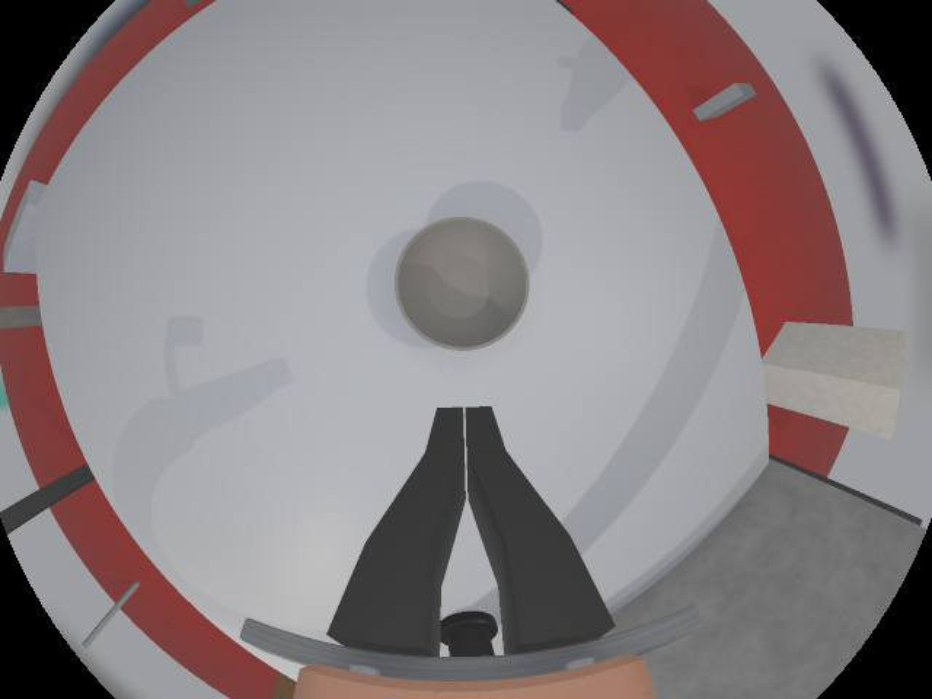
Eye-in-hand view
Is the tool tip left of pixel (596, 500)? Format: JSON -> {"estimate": true}
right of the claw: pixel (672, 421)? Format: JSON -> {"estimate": true}
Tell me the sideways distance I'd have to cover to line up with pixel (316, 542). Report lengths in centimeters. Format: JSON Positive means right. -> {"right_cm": -17.7}
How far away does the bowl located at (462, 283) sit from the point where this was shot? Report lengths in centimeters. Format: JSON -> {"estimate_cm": 28.1}
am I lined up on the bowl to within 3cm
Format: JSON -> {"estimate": true}
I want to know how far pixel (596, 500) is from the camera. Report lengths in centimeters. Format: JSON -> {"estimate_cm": 33.2}
